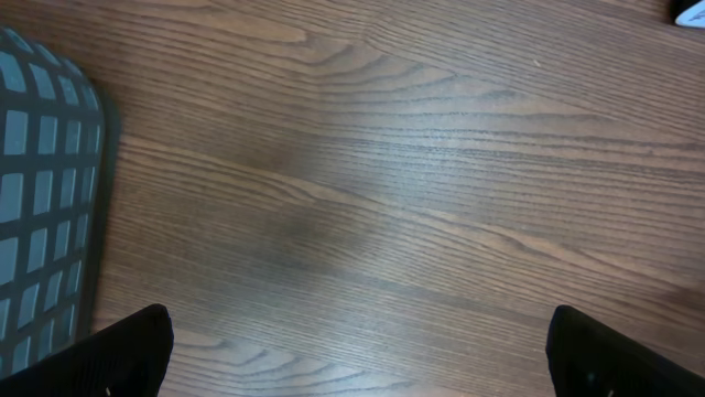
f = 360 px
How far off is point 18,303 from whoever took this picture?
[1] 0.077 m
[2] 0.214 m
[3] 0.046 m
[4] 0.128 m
2
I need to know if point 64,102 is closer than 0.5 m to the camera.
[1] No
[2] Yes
2
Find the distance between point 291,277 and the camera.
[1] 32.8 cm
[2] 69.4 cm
1
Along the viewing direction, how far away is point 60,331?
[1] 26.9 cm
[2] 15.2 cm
1
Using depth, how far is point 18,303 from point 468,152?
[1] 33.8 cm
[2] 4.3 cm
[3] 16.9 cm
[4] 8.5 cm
1
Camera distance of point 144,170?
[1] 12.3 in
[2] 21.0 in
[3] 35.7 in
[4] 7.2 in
1
